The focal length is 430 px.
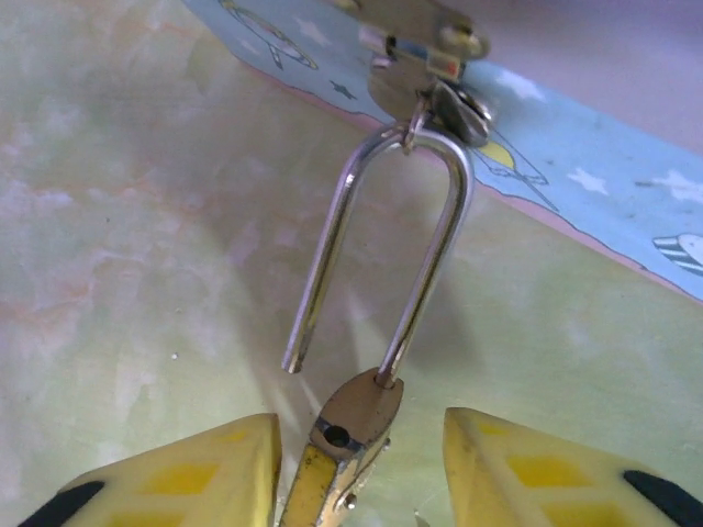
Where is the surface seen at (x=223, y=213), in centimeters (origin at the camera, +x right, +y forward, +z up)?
(-4.0, 13.0, 1.5)

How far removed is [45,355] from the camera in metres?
0.146

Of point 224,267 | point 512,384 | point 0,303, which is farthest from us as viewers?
point 0,303

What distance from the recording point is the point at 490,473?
0.064 metres

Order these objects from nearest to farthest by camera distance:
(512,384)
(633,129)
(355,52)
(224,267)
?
1. (633,129)
2. (355,52)
3. (512,384)
4. (224,267)

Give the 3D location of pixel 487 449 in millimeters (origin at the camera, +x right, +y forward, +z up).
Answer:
(22, 71, -31)

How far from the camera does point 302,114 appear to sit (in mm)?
126

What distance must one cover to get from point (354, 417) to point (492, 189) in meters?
0.063

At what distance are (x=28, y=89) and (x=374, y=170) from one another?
15.0cm

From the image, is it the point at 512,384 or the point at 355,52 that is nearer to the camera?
the point at 355,52

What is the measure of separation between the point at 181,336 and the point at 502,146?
0.105 m

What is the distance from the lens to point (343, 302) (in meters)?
0.114

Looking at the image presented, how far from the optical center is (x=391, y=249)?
0.112 metres

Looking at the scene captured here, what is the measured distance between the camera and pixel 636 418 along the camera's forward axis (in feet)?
0.295

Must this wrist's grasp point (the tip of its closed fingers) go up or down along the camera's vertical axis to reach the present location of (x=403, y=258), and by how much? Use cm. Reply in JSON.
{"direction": "up", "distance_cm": 3.8}

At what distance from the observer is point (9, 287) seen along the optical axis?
156mm

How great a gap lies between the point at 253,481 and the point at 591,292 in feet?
0.264

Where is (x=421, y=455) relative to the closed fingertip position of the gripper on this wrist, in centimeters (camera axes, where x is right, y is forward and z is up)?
(1.4, 1.0, -1.0)

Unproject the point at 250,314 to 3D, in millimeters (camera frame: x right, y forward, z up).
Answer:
(-30, 123, -14)

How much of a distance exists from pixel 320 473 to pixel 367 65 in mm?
72

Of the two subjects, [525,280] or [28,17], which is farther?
[28,17]

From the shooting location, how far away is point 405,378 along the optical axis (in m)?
0.106

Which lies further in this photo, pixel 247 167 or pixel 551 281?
pixel 247 167

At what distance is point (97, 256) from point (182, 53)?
0.246 ft

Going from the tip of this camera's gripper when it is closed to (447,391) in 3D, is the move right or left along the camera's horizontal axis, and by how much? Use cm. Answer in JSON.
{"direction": "right", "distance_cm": 2.1}

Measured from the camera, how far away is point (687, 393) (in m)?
0.088

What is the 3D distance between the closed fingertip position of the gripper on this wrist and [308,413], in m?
0.025
